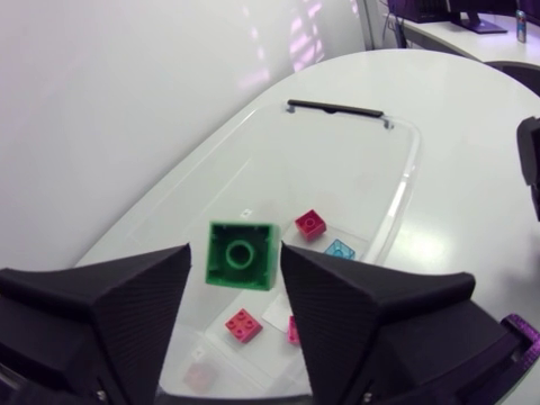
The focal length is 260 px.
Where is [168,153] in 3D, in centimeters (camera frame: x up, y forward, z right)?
(11.7, 57.1, -24.4)

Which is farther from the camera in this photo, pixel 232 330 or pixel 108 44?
pixel 108 44

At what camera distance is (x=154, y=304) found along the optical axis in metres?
0.068

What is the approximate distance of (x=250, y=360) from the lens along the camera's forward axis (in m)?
0.266

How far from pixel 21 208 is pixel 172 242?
0.414 metres

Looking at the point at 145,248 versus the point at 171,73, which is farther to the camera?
the point at 171,73

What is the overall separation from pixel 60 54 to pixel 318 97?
1.975ft

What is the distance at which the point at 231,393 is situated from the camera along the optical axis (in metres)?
0.241

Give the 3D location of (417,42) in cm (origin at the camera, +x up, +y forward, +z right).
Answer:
(76.6, 93.4, 78.0)

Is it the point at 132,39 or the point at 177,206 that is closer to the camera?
the point at 177,206

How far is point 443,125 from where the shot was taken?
41.8cm

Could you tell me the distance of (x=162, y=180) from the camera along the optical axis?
561 millimetres

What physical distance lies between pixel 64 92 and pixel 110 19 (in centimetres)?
17.9

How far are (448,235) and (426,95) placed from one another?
384 millimetres

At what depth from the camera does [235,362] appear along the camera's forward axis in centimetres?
26.8

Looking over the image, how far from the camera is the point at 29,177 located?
0.332m

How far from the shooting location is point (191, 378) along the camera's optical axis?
0.856ft
